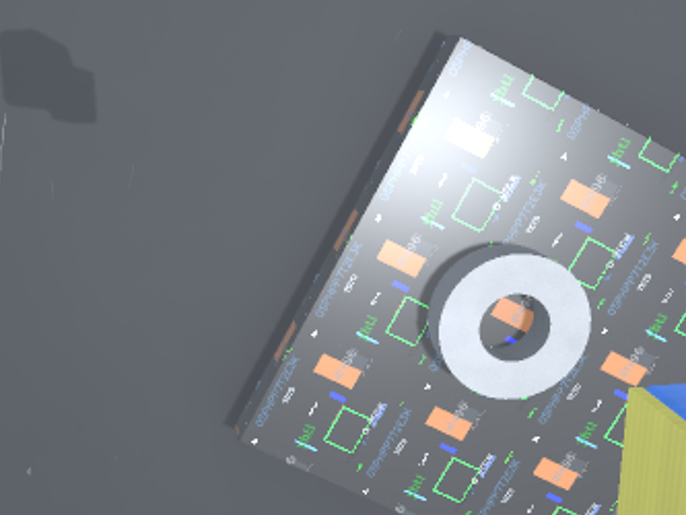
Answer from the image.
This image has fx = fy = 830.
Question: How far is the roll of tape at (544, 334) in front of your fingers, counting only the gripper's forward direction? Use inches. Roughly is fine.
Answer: 10 in

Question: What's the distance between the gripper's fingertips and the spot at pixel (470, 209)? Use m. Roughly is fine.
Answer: 0.30 m

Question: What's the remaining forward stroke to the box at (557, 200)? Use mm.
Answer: 273 mm

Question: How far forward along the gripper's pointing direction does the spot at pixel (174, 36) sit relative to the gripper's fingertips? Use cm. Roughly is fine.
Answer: 29 cm

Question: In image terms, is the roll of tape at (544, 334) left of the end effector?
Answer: nope

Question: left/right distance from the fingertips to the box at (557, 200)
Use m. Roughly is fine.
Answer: right 0.16 m

